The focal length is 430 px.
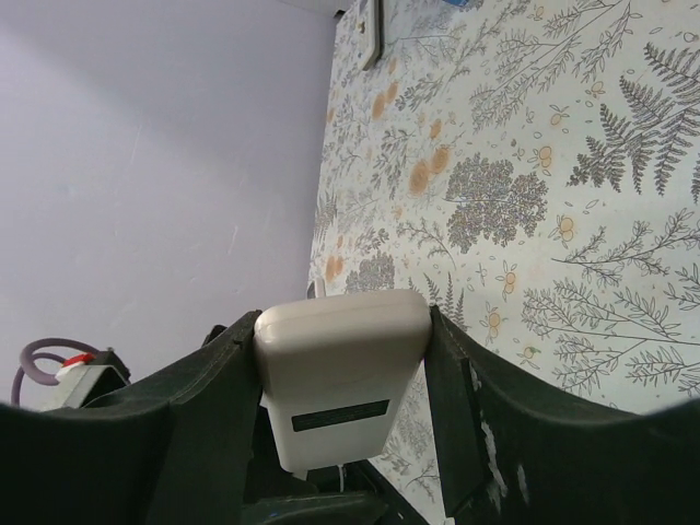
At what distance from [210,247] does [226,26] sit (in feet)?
1.354

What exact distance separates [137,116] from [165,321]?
359 mm

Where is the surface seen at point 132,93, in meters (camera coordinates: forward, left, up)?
(0.734, 0.375, 0.300)

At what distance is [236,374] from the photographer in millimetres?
105

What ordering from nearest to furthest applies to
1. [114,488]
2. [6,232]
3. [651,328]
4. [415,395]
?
1. [114,488]
2. [651,328]
3. [415,395]
4. [6,232]

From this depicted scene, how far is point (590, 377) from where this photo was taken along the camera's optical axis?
10.23 inches

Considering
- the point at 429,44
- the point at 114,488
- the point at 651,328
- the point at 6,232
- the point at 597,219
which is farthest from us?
the point at 6,232

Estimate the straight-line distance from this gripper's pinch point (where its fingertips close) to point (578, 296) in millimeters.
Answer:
193

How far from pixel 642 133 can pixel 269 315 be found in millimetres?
244

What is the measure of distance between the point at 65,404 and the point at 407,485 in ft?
1.089

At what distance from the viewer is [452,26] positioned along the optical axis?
0.445m

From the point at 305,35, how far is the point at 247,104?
19.1 cm

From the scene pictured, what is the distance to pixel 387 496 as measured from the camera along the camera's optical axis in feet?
1.550

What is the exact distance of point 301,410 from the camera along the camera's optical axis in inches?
6.11

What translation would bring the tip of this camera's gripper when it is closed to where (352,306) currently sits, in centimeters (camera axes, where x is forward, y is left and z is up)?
(-1.9, -0.2, 0.7)

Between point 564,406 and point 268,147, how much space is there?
2.683ft

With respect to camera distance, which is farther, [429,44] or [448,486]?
[429,44]

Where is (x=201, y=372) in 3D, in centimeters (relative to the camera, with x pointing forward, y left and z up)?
(9.2, 3.2, -2.2)

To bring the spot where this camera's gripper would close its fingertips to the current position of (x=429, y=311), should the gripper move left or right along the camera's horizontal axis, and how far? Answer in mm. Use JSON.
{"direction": "right", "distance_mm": 26}

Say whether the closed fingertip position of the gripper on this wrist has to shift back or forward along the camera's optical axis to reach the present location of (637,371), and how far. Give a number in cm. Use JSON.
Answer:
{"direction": "forward", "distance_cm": 8.5}

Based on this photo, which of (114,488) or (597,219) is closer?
(114,488)

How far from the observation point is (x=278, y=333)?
0.123 meters

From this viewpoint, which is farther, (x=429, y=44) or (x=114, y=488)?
(x=429, y=44)

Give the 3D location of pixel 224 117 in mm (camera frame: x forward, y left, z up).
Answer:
(793, 233, 277)

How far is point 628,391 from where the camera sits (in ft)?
0.779

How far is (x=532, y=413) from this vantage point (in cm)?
6.5

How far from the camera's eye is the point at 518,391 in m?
0.081
